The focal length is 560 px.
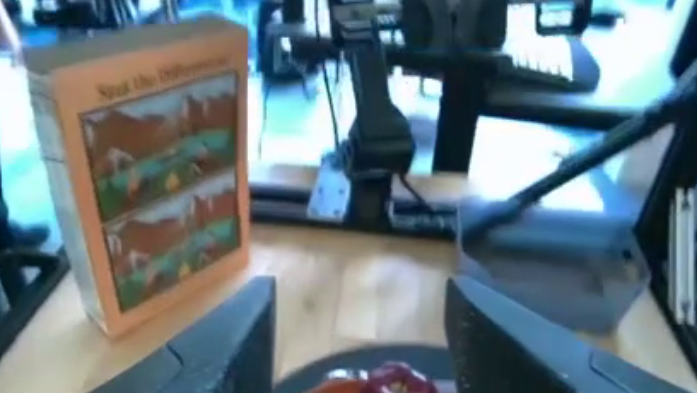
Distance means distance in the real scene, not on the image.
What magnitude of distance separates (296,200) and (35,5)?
5.680 feet

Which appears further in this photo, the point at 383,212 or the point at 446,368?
the point at 383,212

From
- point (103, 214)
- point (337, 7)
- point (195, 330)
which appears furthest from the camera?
point (103, 214)

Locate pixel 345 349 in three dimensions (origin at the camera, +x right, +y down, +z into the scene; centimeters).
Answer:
(-0.4, 16.4, 59.2)

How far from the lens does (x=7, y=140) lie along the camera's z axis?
2.775 meters

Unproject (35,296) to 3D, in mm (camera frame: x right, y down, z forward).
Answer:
(-364, 116, 612)

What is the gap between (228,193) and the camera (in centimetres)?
62.4

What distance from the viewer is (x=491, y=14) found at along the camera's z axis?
0.380 metres

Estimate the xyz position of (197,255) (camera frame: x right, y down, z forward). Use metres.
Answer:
(-0.174, 0.068, 0.622)

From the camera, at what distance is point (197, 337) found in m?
0.075

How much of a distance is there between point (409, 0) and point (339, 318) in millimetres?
373

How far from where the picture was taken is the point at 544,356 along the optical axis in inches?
2.91

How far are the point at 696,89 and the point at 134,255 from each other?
625 millimetres

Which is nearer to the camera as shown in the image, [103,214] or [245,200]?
[103,214]

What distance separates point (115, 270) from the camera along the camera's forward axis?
1.773ft

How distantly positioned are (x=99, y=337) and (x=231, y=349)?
0.587 meters

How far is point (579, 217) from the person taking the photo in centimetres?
71.9

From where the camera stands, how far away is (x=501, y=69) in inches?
40.72

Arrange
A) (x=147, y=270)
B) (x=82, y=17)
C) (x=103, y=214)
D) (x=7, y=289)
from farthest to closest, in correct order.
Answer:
(x=82, y=17) > (x=7, y=289) > (x=147, y=270) > (x=103, y=214)

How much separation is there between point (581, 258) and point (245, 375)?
729mm

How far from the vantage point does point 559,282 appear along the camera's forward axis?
0.693 metres

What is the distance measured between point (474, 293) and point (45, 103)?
428mm
